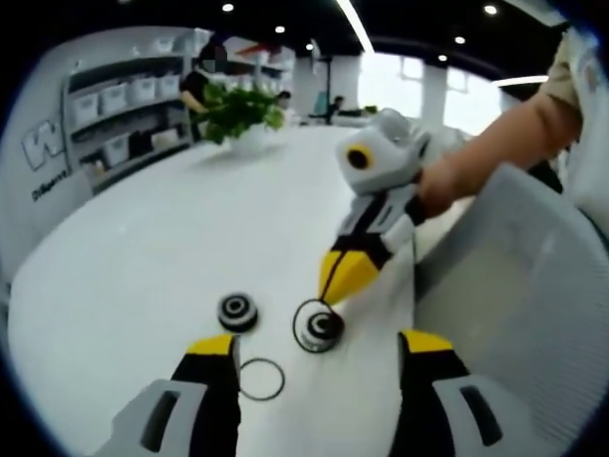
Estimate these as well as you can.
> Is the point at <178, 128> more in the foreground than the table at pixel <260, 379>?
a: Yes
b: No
b: No
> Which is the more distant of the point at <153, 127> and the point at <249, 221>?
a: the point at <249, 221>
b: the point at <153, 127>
b: the point at <153, 127>
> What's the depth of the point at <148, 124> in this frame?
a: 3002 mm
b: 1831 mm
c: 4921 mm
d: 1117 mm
b: 1831 mm
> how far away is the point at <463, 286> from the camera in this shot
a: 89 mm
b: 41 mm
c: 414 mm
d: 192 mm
d: 192 mm
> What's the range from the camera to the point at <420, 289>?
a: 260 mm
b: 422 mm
a: 260 mm
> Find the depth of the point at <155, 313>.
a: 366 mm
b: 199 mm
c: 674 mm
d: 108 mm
b: 199 mm
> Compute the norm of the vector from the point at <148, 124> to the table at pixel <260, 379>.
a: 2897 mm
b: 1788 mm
a: 2897 mm
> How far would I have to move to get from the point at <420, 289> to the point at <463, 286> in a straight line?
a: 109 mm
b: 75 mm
b: 75 mm
